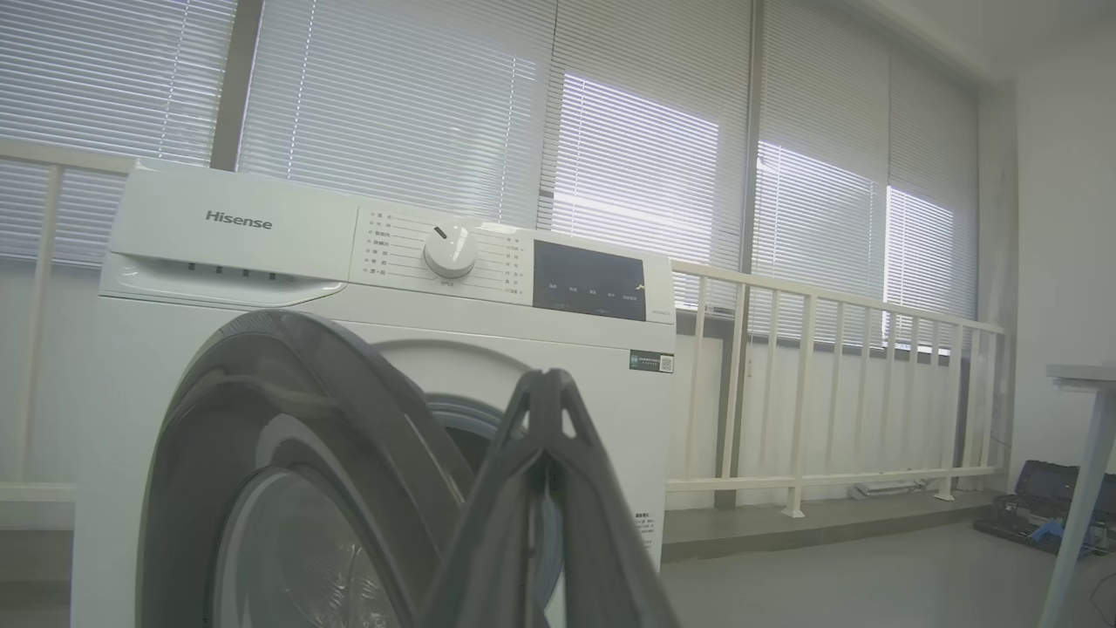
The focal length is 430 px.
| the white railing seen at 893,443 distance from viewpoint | 165.7 cm. |
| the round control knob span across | 5.1 cm. |
